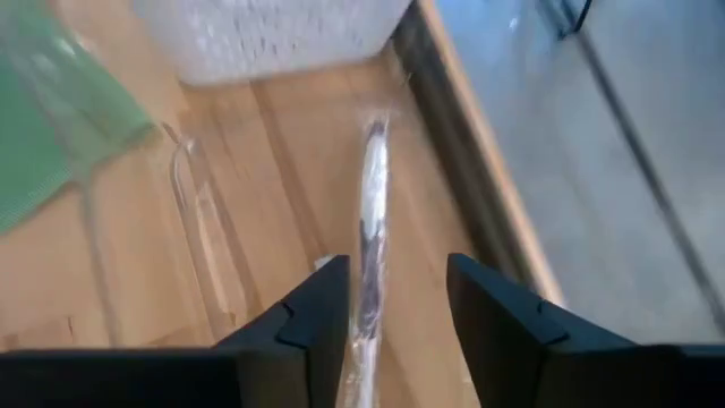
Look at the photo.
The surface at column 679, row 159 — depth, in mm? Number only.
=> 1467
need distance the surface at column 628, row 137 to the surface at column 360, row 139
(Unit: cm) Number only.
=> 159.8
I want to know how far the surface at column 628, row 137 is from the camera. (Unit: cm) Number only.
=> 142.7
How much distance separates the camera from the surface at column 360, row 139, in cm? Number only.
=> 21.7
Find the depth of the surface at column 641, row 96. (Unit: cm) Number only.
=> 150.2
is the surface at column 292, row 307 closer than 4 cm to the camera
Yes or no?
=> No
